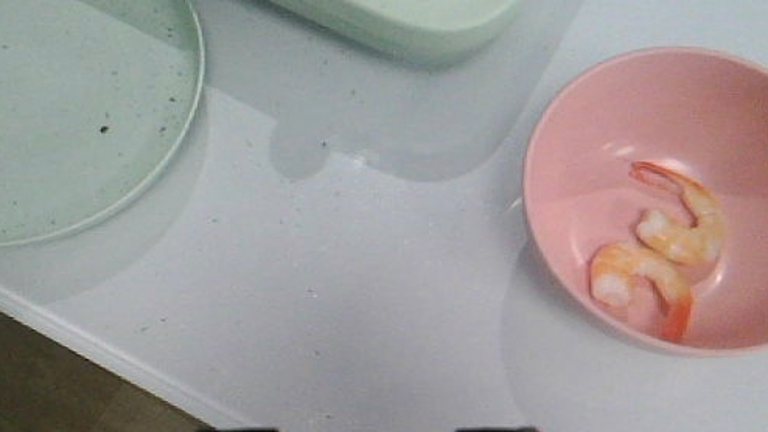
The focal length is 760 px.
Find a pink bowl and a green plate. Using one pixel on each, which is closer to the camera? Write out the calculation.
Pink bowl: pixel (705, 112), depth ≈ 34.5 cm
Green plate: pixel (31, 53), depth ≈ 39.5 cm
Comparison: 34.5 < 39.5
Closer: pink bowl
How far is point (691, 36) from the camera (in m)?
0.40
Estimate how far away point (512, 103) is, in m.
0.39
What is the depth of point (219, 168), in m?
0.38
